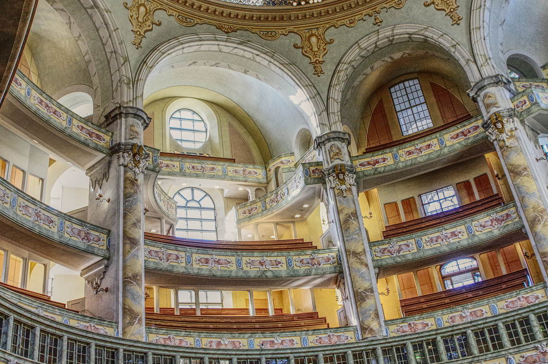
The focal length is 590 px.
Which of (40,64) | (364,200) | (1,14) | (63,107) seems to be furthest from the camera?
(364,200)

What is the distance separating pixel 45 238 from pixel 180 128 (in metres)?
13.1

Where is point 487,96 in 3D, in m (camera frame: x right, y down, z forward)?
(7.44, -3.00, 20.77)

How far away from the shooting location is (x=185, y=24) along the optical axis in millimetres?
22355

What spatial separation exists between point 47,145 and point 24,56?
16.9 feet

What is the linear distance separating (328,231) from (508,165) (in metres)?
6.68

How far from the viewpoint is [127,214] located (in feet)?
57.5

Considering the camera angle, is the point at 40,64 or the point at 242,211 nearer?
the point at 40,64

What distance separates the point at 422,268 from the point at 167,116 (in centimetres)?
1336

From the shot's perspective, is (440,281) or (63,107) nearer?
(63,107)

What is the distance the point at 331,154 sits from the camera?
2246cm

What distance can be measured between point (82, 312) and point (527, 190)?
14.1 meters

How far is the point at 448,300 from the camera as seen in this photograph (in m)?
20.9

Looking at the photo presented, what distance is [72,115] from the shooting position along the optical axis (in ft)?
58.8

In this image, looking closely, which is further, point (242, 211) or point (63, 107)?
point (242, 211)

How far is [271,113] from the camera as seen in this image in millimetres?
28149

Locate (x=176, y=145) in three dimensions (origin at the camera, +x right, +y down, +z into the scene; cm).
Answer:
(-460, -171, 2763)

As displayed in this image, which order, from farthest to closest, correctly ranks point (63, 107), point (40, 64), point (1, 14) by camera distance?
point (40, 64) > point (63, 107) > point (1, 14)

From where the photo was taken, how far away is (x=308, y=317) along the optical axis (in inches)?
845

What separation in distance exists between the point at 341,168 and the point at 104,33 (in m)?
9.69

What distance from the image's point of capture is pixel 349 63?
23.9 meters

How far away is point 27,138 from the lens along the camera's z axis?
1759 centimetres

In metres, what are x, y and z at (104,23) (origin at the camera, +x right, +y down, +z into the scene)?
(-5.79, -5.40, 19.78)
